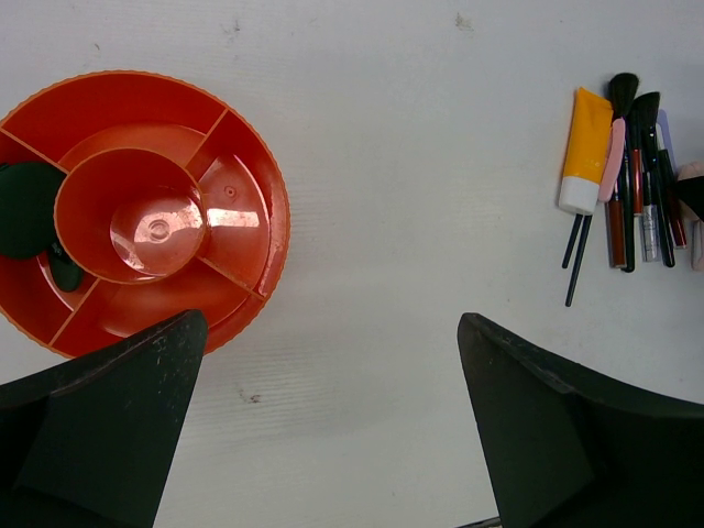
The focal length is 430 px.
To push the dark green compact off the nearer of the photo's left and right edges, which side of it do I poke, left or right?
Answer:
right
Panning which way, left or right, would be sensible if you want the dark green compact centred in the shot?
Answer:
left
